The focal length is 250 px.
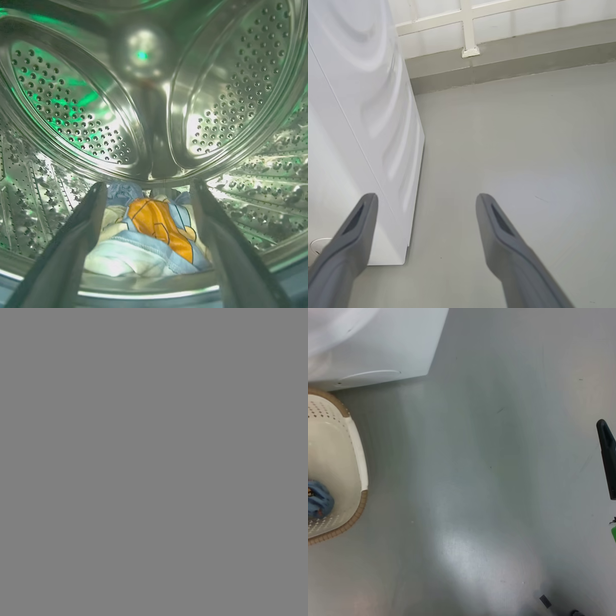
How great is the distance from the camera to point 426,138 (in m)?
0.754

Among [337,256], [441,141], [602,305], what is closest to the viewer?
[337,256]

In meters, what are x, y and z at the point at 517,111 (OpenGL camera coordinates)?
(0.163, 0.129, -0.797)

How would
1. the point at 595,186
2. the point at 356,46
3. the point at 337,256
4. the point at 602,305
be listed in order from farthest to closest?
the point at 595,186, the point at 602,305, the point at 356,46, the point at 337,256

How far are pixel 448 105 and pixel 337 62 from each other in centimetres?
62.1

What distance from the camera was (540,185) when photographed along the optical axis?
55.7 centimetres

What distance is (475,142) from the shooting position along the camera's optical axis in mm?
703

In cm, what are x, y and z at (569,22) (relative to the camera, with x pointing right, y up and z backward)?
(42.0, 52.2, -107.9)

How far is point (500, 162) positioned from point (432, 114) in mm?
333

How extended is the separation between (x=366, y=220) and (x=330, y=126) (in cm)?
20.3

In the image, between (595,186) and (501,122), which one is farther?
(501,122)

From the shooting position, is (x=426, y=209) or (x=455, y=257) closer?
(x=455, y=257)

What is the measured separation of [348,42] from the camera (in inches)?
11.99

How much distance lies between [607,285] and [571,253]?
0.203 feet

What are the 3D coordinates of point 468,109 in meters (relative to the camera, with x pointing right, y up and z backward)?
(0.019, 0.147, -0.848)

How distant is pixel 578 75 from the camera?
0.909 metres

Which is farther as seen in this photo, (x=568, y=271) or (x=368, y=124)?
(x=568, y=271)

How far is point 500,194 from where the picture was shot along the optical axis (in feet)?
1.814

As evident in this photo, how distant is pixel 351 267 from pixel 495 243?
47 millimetres

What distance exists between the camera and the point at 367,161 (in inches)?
12.85

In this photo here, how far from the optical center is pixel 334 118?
25.8 centimetres

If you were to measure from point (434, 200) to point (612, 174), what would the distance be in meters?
0.365

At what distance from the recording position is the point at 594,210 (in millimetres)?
496
